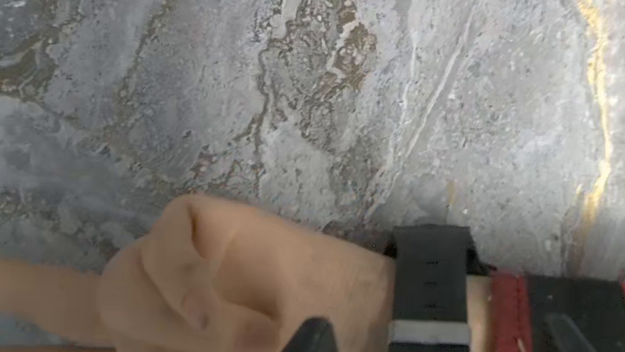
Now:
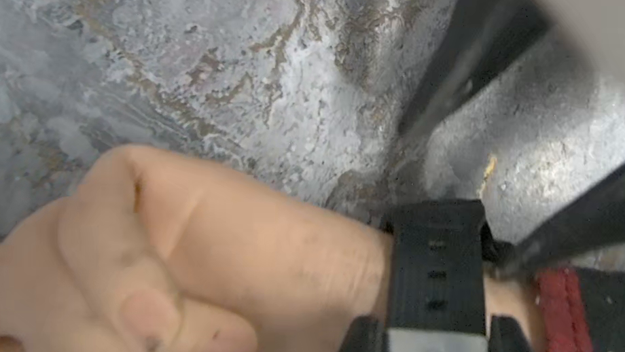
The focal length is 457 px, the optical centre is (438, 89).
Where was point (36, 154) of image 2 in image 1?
[98, 252]
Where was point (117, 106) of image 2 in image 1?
[145, 205]
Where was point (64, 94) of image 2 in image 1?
[108, 204]
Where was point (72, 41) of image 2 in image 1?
[105, 163]
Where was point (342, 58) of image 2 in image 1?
[306, 130]
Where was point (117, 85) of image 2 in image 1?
[142, 189]
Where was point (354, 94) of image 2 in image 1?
[323, 158]
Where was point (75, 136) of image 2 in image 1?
[121, 233]
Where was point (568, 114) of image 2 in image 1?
[514, 136]
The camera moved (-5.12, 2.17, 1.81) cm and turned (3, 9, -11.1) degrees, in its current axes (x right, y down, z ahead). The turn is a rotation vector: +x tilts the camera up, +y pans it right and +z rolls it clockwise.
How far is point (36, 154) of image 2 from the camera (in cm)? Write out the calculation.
Same point in image 1: (98, 252)
Lens distortion: small, but non-square pixels can throw off triangulation
Estimated depth ≈ 13.8 cm
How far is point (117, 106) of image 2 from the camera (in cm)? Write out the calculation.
Same point in image 1: (145, 205)
Lens distortion: small, but non-square pixels can throw off triangulation
Estimated depth ≈ 14.2 cm
